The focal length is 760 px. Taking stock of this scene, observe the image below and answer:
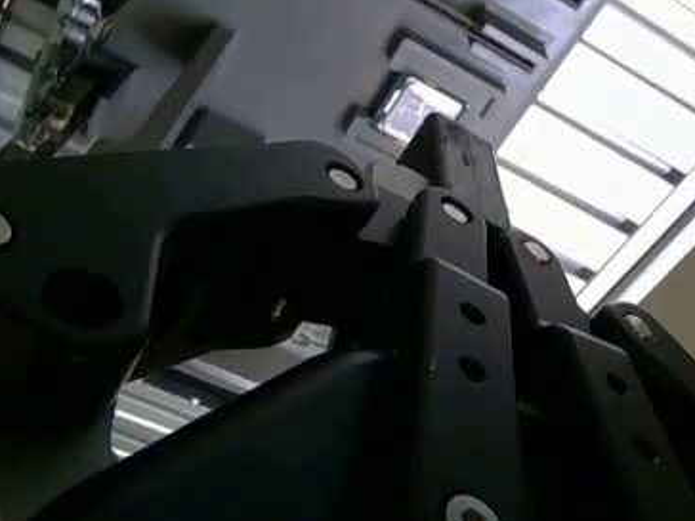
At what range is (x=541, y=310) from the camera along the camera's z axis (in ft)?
0.351

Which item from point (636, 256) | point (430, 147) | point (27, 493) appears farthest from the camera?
point (636, 256)

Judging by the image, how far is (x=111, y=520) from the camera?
0.060m

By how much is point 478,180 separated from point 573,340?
0.052 meters

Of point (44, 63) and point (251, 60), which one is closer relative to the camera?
point (44, 63)

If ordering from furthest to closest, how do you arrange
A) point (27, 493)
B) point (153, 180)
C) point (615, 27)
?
point (615, 27) → point (153, 180) → point (27, 493)

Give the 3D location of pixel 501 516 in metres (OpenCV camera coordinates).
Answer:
(0.014, 0.022, 0.067)

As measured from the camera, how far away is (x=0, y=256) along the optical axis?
7.2cm

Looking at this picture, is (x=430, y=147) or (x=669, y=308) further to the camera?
(x=669, y=308)

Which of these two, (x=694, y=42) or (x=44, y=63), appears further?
(x=694, y=42)

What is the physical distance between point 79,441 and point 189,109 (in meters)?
0.247

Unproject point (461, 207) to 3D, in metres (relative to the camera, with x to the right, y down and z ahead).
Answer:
(0.019, -0.009, 0.123)

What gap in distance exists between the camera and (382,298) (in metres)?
0.103

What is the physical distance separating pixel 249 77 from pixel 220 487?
12.81 inches

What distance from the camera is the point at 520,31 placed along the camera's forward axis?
339mm

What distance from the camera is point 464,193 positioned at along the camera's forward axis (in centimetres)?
13.2

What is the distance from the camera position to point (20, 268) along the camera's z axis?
72 mm

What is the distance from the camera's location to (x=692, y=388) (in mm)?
102

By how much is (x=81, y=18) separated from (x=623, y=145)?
0.872ft

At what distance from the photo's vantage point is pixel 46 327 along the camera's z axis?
0.220 feet

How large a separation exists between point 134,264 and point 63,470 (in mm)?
20

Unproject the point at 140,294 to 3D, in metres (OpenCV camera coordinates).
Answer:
(-0.020, 0.003, 0.075)

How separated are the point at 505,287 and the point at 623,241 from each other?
1.089 feet
